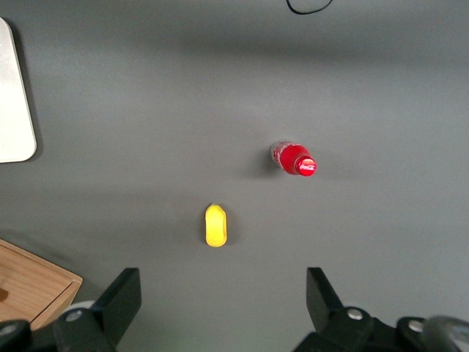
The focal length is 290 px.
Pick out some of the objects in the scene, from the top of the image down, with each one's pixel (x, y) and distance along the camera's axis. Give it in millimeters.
red Coca-Cola bottle: [294, 158]; 467 mm
yellow block: [215, 220]; 579 mm

